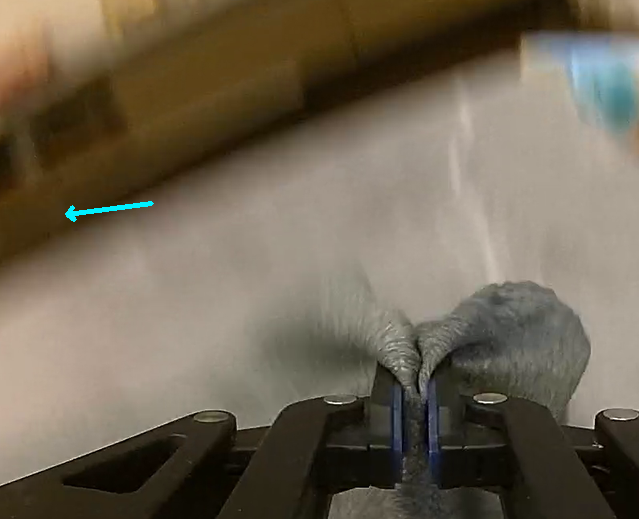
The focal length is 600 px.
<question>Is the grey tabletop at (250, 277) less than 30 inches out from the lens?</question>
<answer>yep</answer>
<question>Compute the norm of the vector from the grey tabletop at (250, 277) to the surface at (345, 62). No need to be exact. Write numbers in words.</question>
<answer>forty-three inches</answer>
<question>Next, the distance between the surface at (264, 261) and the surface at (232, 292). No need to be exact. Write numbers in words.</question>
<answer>one inch</answer>
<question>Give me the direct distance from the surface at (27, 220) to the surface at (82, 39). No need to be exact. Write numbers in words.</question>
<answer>twenty inches</answer>
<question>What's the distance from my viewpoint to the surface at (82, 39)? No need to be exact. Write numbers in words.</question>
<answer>fifty-nine inches</answer>
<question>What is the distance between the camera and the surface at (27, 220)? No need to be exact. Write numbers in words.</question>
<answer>fifty-eight inches</answer>
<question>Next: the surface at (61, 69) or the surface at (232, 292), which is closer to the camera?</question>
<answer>the surface at (232, 292)</answer>
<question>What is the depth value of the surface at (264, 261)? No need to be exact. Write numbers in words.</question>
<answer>fifteen inches</answer>
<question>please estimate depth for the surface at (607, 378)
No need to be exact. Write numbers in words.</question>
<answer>nine inches</answer>
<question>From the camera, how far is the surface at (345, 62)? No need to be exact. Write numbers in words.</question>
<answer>fifty-three inches</answer>
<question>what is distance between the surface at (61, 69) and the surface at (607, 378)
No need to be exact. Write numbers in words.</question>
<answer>fifty-eight inches</answer>
